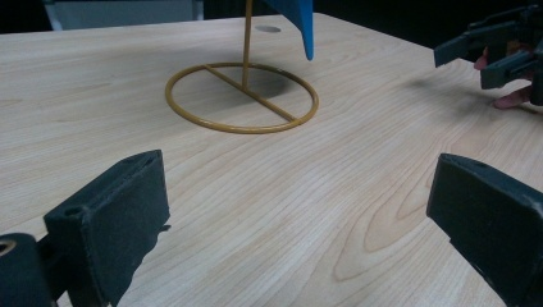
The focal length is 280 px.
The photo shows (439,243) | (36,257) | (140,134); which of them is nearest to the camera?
(36,257)

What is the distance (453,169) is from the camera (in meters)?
0.074

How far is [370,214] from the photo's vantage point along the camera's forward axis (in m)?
0.182

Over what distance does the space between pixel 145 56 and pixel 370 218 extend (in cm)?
32.8

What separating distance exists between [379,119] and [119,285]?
10.92 inches

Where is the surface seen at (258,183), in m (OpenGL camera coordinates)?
(-0.009, -0.021, -0.193)

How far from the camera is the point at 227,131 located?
0.238 meters

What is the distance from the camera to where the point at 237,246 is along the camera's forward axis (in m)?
0.153

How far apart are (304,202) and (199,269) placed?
0.077 m

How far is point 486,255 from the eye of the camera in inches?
2.66

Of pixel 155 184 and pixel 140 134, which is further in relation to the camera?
pixel 140 134

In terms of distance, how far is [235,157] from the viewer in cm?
21.2

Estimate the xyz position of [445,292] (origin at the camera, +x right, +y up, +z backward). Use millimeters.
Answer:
(91, -73, -145)

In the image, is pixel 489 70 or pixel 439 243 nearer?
pixel 439 243

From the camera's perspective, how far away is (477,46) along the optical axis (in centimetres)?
32.9

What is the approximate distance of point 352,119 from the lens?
28.3 centimetres

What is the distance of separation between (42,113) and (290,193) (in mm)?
217
